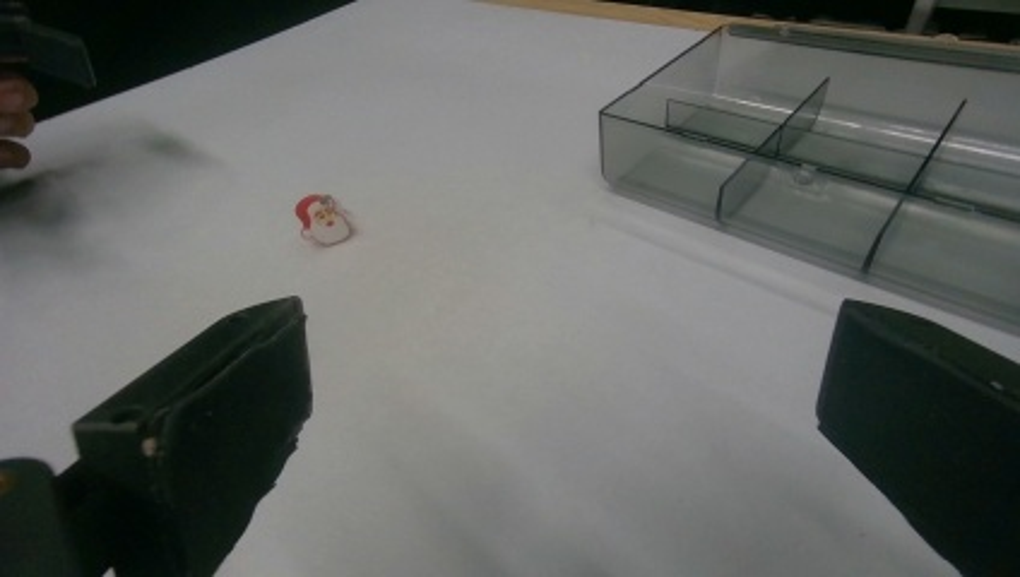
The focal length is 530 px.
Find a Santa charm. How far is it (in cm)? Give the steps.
Position in the image: (323, 222)
Endpoints: (310, 195), (334, 244)
Apparent span = √((334 - 310)² + (244 - 195)²) = 55 px
Actual span ≈ 2.7 cm
Distance from the camera = focal length × actual span / apparent span = 530 × 2.7 / 55 = 26.0 cm
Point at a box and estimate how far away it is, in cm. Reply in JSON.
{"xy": [831, 145], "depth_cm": 26.0}
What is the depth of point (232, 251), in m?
0.27
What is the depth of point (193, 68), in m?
0.50
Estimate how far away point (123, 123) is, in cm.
41.8
